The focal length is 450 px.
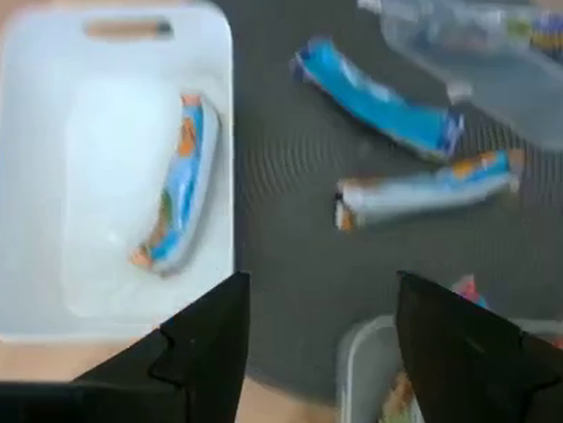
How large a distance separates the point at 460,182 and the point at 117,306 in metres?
0.252

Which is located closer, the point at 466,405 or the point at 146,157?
the point at 466,405

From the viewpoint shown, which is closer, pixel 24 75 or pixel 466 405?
pixel 466 405

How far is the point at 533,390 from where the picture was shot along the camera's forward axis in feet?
0.191

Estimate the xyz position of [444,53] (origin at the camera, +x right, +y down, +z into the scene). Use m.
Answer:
(0.125, -0.121, 0.349)

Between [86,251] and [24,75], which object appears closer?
[24,75]

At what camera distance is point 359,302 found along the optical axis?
32.0cm

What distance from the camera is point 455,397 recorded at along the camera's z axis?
0.077 m

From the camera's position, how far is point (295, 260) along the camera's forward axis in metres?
0.324

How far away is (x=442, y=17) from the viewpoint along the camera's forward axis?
1.062 feet

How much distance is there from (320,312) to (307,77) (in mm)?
177

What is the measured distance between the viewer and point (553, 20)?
0.340 metres

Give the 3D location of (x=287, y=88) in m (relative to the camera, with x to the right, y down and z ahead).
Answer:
(0.004, -0.096, 0.351)

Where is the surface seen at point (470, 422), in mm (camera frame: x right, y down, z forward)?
(30, 34, 73)

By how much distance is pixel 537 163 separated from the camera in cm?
34.6

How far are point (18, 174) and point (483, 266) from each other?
318 millimetres

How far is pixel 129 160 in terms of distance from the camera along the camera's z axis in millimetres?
328

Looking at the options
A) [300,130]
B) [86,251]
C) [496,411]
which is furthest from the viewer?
[300,130]

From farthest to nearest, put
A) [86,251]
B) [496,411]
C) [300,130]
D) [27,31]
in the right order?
[300,130], [86,251], [27,31], [496,411]

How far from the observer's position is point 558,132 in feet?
1.138

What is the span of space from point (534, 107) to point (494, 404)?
0.341 metres

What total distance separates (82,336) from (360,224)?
0.195m

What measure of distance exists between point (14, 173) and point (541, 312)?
36.4cm
